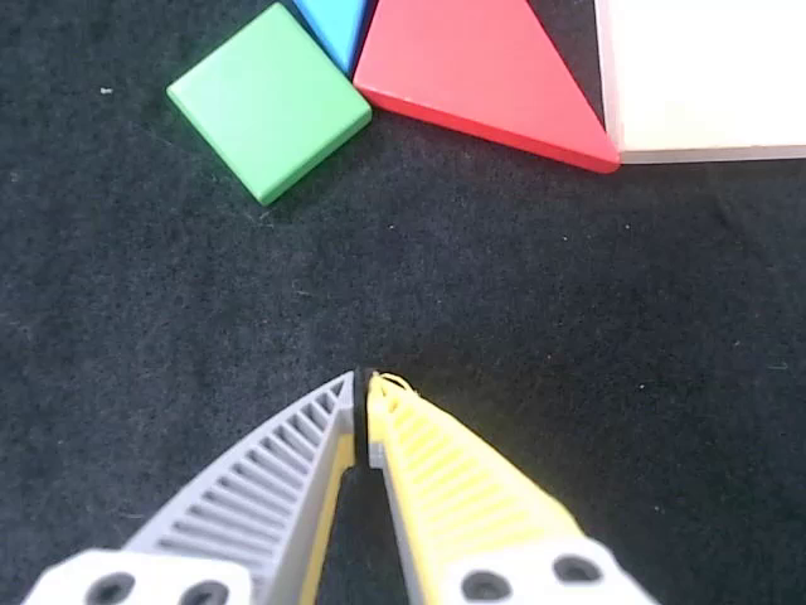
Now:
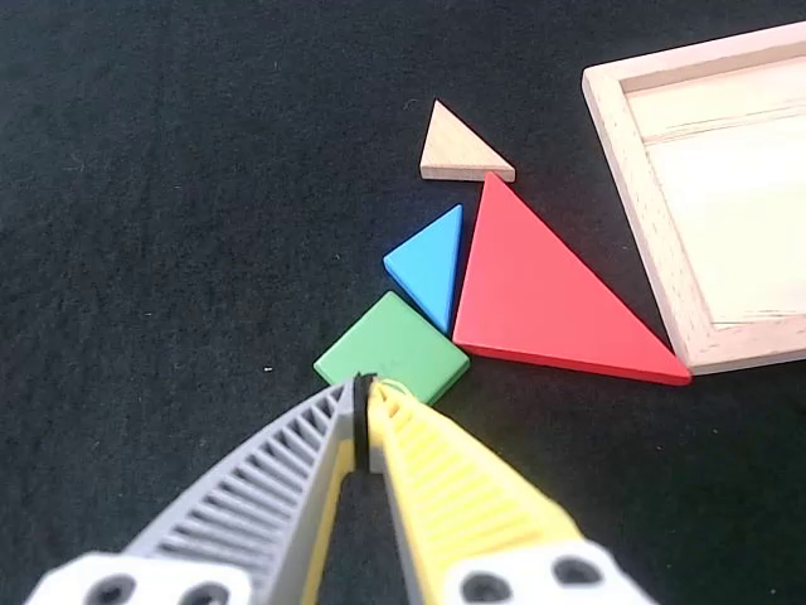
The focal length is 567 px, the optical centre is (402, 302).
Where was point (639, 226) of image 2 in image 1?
out of view
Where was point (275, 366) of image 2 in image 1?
[115, 87]
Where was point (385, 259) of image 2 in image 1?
out of view
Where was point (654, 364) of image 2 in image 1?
[581, 143]
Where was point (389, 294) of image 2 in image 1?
[276, 7]
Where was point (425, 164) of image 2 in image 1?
out of view
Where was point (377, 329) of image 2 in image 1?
[255, 53]
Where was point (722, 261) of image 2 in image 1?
[685, 31]
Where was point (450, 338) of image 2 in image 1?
[350, 78]
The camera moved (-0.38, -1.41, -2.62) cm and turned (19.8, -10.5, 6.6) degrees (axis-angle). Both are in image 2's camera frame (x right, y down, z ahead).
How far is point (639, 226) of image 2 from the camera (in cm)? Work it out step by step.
Same point in image 1: out of view, so can't triangulate
Depth by eye ≈ 17.4 cm
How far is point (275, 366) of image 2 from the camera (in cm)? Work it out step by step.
Same point in image 1: (115, 87)
Lens distortion: small
With the camera's turn undone = (115, 87) rotated by (-19.8, 10.5, -6.6) degrees = (239, 324)
Disparity in y = 324 - 366 = -42 px
Pixels from centre = 324 - 302 = 22 px
Depth = (focal length * move down - pixels from centre * move ahead) / disparity = (567 * (-1.41) - 22 * (-2.62)) / (-42) = (-799.47 - (-57.64)) / (-42) = -741.83 / (-42) = 17.7 cm
